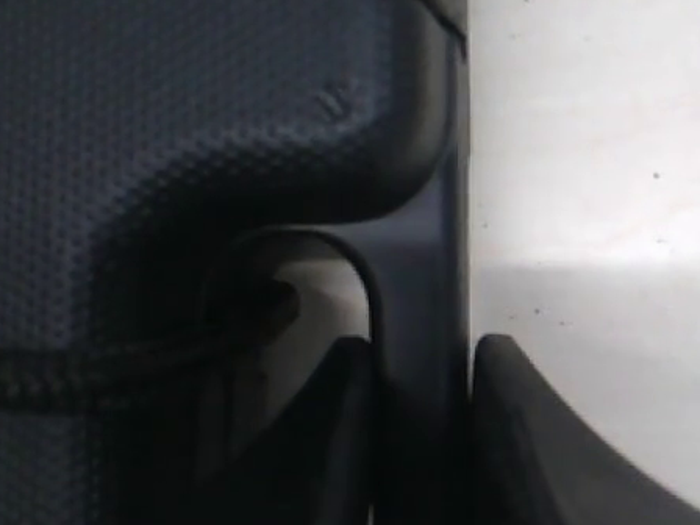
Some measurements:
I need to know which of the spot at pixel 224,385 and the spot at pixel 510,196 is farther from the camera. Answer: spot at pixel 510,196
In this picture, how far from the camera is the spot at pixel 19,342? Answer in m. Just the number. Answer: 0.102
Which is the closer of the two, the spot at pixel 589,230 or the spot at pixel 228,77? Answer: spot at pixel 228,77
